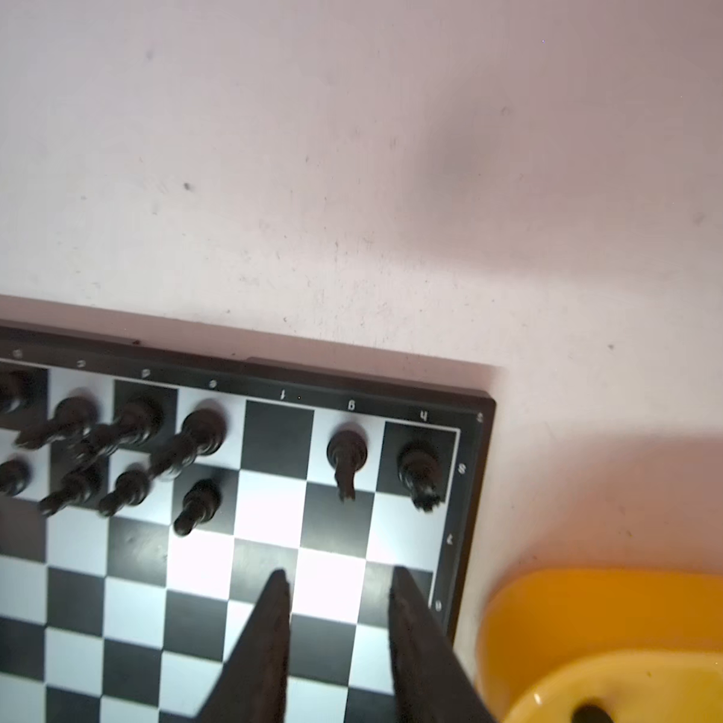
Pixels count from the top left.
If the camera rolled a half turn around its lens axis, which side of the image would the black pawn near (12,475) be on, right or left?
right

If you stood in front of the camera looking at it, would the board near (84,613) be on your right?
yes

